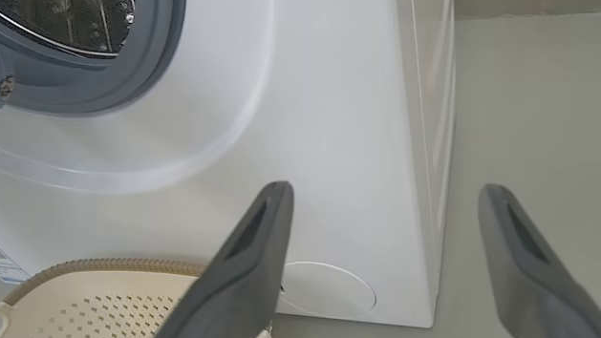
<question>Please tell me the depth of the surface at [404, 327] as seen from the camera. Use metres. Tell me briefly.</question>
<answer>Close to 0.507 meters.</answer>
<question>How far apart, point to point, are the surface at [404, 327] and the surface at [301, 88] (metres)? Tell me briefly.</question>
<answer>Somewhere around 0.321 meters.</answer>
<question>If I drew a straight line from the surface at [316, 58] to the surface at [357, 283], how long would it be (metres)? Tell me briefly.</question>
<answer>Close to 0.248 meters.</answer>
